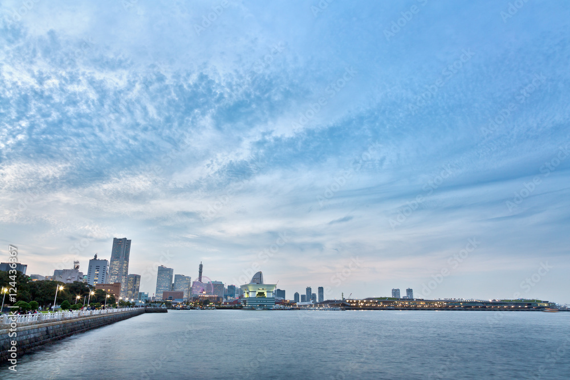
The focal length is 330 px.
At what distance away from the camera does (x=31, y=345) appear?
37688 mm

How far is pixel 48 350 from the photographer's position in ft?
128

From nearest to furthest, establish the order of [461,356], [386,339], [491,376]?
[491,376] < [461,356] < [386,339]

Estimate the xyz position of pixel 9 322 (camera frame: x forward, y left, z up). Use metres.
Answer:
(32.03, 27.11, -13.01)

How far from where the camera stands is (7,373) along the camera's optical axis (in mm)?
27016

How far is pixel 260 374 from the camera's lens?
32.3 metres

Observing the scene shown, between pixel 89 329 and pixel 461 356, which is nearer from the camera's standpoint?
pixel 461 356

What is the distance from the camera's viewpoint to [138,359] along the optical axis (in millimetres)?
38188

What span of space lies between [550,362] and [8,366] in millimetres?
60455

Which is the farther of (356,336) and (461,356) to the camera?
(356,336)

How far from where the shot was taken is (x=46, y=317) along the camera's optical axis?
4631cm

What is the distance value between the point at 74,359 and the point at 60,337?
17136 mm

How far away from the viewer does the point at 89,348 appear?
142 feet

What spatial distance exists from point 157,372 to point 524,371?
39.6 metres

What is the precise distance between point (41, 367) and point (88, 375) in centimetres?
581

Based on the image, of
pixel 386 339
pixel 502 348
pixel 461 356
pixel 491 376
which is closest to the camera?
pixel 491 376

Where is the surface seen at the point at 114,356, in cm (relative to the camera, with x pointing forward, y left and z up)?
(3869, 2021, -1984)

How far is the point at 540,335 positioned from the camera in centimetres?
7888

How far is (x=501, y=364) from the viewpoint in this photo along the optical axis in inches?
1582

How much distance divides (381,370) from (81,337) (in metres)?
49.1

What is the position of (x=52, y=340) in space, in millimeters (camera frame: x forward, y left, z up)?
(44562, 31860, -20590)

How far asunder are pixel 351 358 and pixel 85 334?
50045 millimetres

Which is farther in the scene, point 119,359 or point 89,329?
point 89,329
